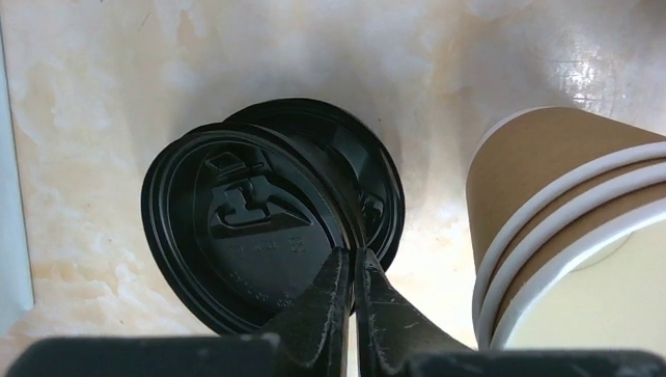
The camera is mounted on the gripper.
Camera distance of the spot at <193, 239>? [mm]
The spot at <193, 239> has a depth from the camera of 178 mm.
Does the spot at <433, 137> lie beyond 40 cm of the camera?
No.
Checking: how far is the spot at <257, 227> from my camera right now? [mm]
From the viewpoint of this photo, the spot at <257, 227> is 166 mm away.
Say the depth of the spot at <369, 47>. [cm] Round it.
In camera coordinates, the spot at <369, 47> has a depth of 18 cm.
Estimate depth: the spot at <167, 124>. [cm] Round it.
From the lens, the spot at <167, 124> is about 21 cm away.
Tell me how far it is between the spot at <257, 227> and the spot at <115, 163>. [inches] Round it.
The segment joining the spot at <257, 227> and the spot at <115, 163> has a length of 4 in.
